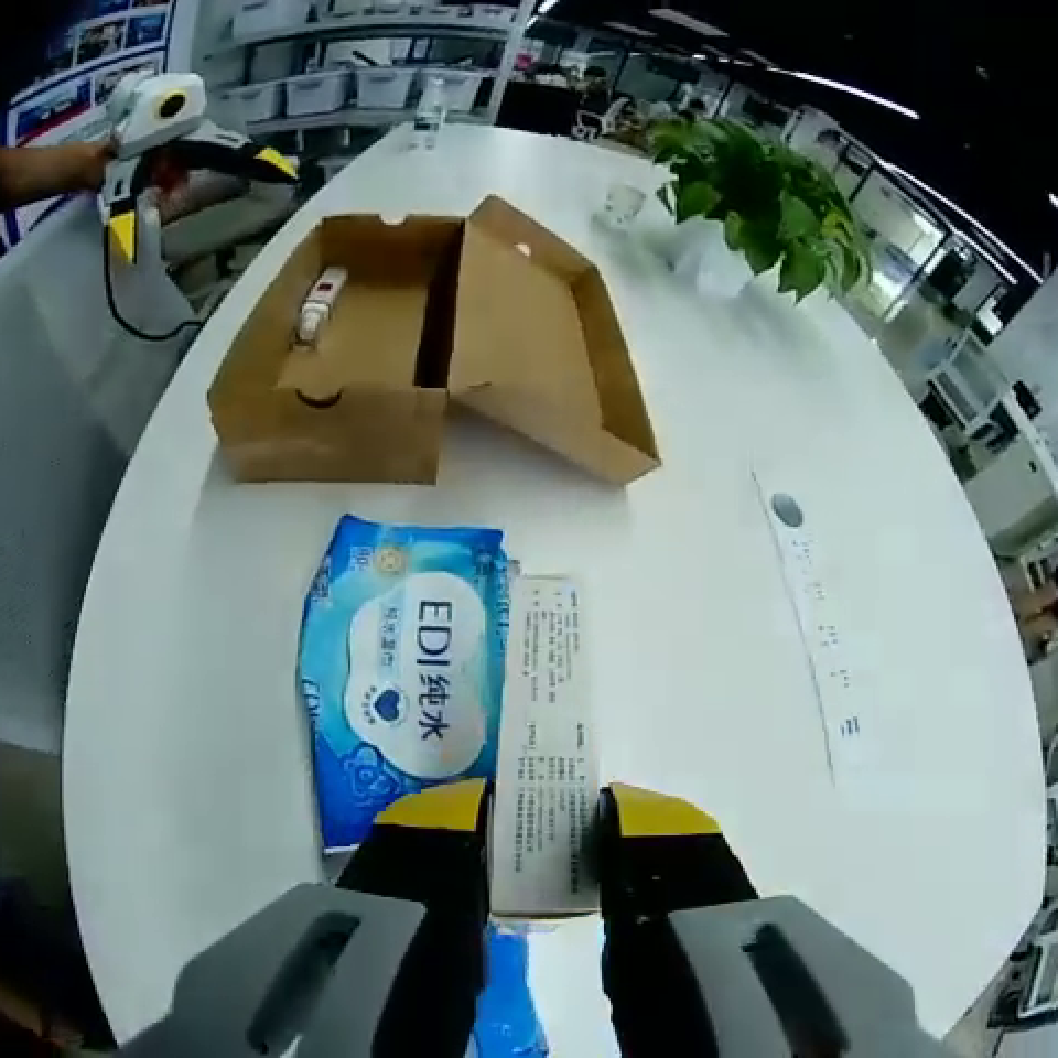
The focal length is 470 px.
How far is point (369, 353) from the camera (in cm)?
36.7
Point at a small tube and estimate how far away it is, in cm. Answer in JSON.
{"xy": [322, 305], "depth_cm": 35.1}
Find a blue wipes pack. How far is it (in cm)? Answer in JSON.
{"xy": [402, 673], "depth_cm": 22.8}
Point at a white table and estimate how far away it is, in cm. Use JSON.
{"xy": [704, 574], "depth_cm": 35.0}
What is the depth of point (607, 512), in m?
0.35
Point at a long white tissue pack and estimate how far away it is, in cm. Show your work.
Position in the image: (543, 741)
Edges: (498, 743), (593, 745)
Size in pixels = √((593 − 498)² + (745 − 743)²) = 95 px
Physical size ≈ 2.5 cm
Distance = focal length × physical size / size in pixels = 470 × 2.5 / 95 = 12.4 cm
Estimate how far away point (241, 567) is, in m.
0.26
